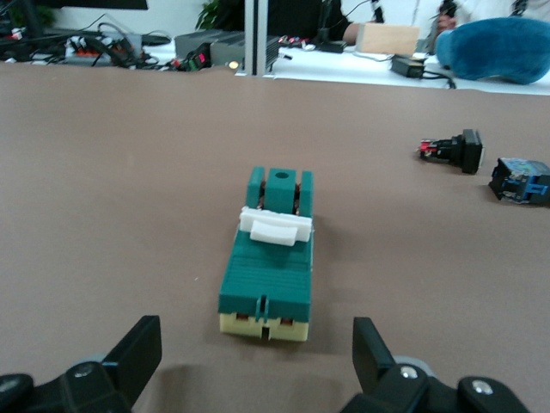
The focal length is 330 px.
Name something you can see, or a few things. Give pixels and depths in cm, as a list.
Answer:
- switch (267, 259): 16.9 cm

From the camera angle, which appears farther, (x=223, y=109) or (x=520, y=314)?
(x=223, y=109)

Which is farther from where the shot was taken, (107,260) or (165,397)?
(107,260)

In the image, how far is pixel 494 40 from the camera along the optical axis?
2.636 ft

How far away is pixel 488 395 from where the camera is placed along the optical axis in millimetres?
94

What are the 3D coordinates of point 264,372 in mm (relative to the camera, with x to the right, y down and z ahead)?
(-6, 74, 151)

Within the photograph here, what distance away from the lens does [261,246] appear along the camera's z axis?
0.178 m

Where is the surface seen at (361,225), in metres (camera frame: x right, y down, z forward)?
(0.064, 0.012, 0.255)

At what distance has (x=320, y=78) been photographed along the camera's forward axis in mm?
734

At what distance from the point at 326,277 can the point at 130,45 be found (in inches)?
32.24

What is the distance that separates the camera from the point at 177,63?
0.745 metres

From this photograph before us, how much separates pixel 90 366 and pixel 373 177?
0.920 ft

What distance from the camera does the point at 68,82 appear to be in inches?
22.92

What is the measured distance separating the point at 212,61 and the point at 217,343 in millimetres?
753

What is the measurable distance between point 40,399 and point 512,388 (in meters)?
0.187

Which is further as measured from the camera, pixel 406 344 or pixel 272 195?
pixel 272 195

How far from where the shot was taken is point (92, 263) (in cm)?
20.4

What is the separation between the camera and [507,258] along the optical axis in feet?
0.757
